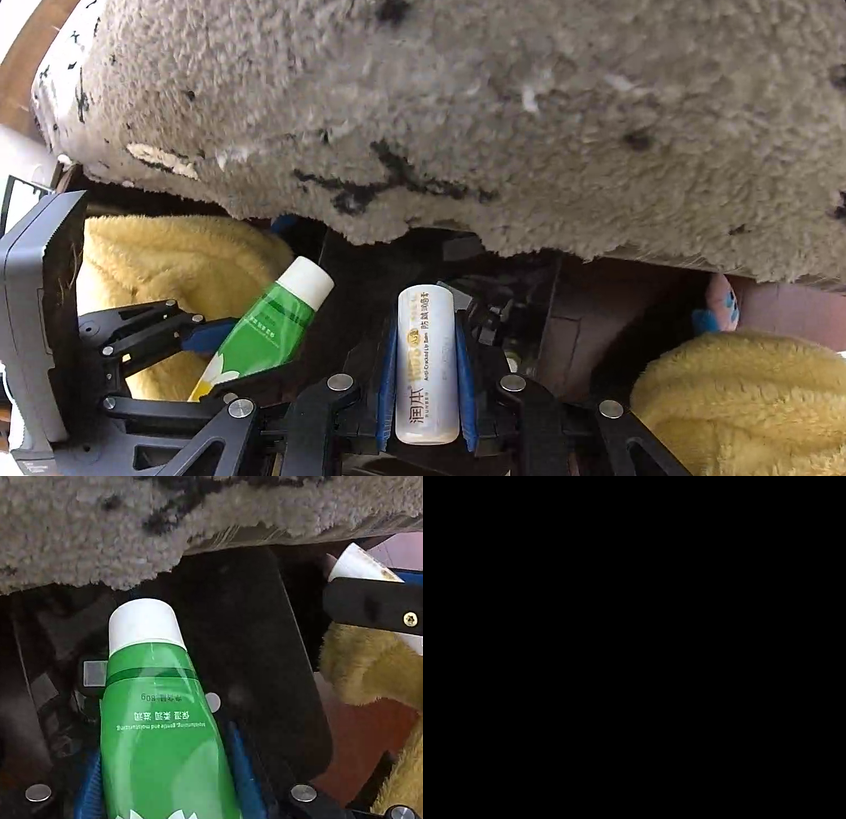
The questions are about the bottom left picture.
How far apart are the green hand cream tube at pixel x=172, y=758 and the white tube at pixel x=358, y=567 in real space, point to point in cm? Reply in plain English. Answer: Looks like 9.9 cm.
Checking: how far is pixel x=331, y=522 from pixel x=29, y=541 in cm? Reply in plain English. Answer: About 15.6 cm, straight-line.
Pixel x=42, y=797 from pixel x=220, y=803, distance in cm? Reply in plain English. Answer: It's about 5.0 cm.
Identify whichever of the green hand cream tube at pixel x=172, y=758 and the white tube at pixel x=358, y=567 lies farther from the camera. Reply in plain English. Answer: The white tube lies farther out.
Which one is less deep in the scene, pixel x=331, y=522 or pixel x=220, y=803? Reply in plain English. Answer: Pixel x=220, y=803, I think.
What is the depth value of pixel x=62, y=710 in cm? Reply in plain English. Answer: Somewhere near 18.4 cm.
